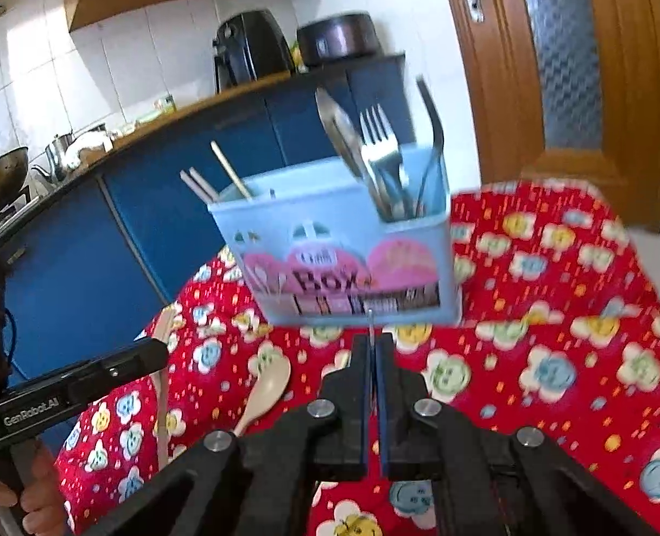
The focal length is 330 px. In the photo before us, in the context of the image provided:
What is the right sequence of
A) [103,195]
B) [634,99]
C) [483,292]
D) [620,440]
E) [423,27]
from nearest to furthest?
1. [620,440]
2. [483,292]
3. [103,195]
4. [634,99]
5. [423,27]

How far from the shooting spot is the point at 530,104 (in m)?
0.99

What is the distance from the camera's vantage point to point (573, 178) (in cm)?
104.0

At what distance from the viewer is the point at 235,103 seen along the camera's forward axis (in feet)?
2.38

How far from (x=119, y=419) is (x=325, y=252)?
0.28 m

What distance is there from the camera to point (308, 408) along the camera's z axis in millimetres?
80

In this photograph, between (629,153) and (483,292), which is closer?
(483,292)

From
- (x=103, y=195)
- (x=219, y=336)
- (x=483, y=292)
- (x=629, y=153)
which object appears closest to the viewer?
(x=483, y=292)

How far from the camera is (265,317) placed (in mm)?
328

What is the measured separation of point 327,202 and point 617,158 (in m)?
1.32

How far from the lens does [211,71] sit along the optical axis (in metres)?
1.12

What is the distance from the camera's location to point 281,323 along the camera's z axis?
31.8 cm

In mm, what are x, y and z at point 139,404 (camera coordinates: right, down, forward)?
(-199, 139, 281)

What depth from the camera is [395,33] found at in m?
1.15

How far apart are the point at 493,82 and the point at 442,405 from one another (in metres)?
1.35

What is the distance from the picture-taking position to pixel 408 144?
1382mm

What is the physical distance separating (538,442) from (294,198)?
0.659 ft

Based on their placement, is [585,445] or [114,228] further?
[114,228]

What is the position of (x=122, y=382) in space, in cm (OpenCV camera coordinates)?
(-12.0, 6.5, 15.5)

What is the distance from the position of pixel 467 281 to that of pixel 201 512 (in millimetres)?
301

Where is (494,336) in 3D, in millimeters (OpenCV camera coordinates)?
(118, 51, 217)

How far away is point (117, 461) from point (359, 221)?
0.31 meters

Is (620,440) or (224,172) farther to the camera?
(224,172)
